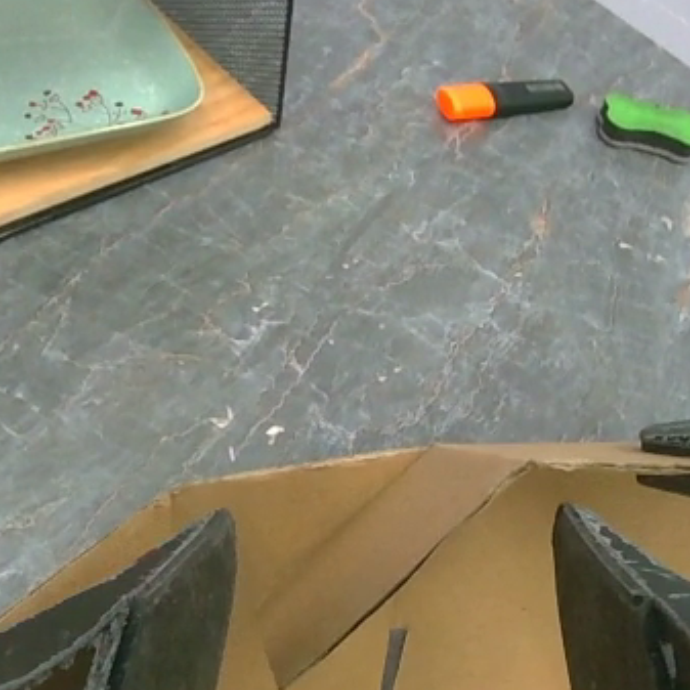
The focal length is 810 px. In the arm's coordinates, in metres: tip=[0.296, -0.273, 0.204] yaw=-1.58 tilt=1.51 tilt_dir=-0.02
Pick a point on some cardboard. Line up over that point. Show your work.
Cardboard: at (416, 543)
Spot straight below the gripper: (374, 579)
Gap right in the image: about 0.007 m
Gap up in the image: about 0.003 m
Image right, in the arm's axes = (cos(yaw), sin(yaw)) = (cos(-1.58), sin(-1.58)) = (-0.009, -1.000)
Image up, in the arm's axes = (-sin(yaw), cos(yaw)) = (1.000, -0.009)
Move = gap right * image right + gap up * image up = 0.007 * (-0.009, -1.000) + 0.003 * (1.000, -0.009) = (0.003, -0.007) m
New position = tip + move = (0.296, -0.273) + (0.003, -0.007) = (0.299, -0.280) m
Length of the move = sqrt(0.003^2 + (-0.007)^2) = 0.008 m
Already lined up (within 0.02 m)? 0.008 < 0.02, so yes
